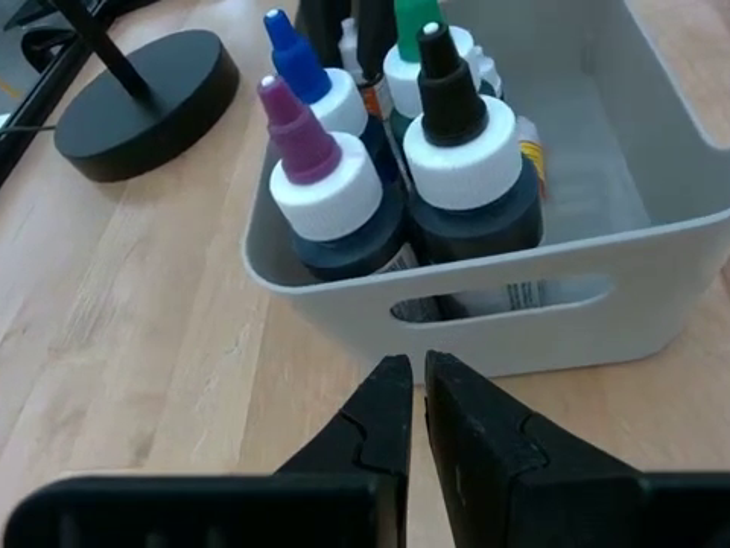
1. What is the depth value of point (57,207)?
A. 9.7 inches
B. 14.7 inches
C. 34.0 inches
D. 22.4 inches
B
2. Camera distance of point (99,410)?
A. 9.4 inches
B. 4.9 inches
A
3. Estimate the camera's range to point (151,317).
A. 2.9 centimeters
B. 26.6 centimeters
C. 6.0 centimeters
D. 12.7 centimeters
B
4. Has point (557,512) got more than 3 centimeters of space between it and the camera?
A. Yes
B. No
A
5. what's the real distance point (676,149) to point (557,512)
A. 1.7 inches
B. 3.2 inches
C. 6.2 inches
C
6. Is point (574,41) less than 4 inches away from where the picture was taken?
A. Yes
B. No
B
